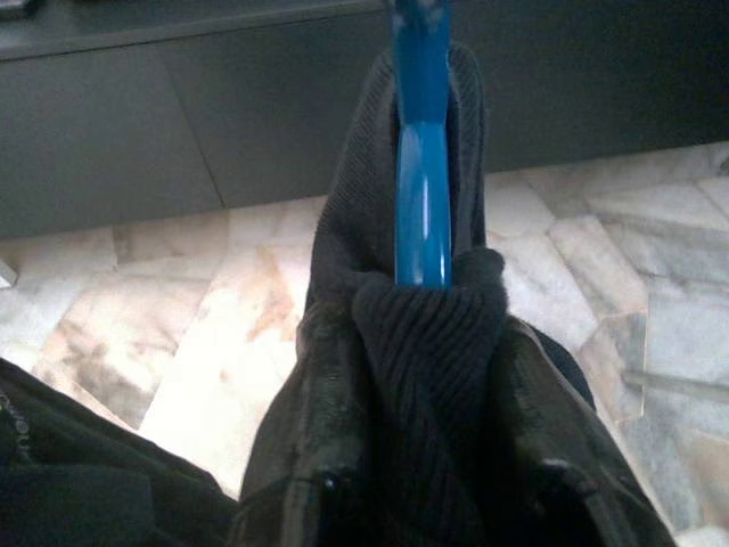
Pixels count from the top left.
Q: Need depth of the spot at pixel (120,393) from the camera.
A) 1.38m B) 0.88m C) 0.56m
A: B
Q: Please give distance of the spot at pixel (652,451) from the spot at pixel (141,411).
A) 1.52m B) 2.58m C) 0.89m
A: C
Q: Report the depth difference of the spot at pixel (652,451) with respect to the spot at pixel (325,350).
A) 1.02m B) 0.68m
A: B
Q: Guess how far the spot at pixel (418,252) is from the lens.
A) 0.08m B) 0.04m
A: A
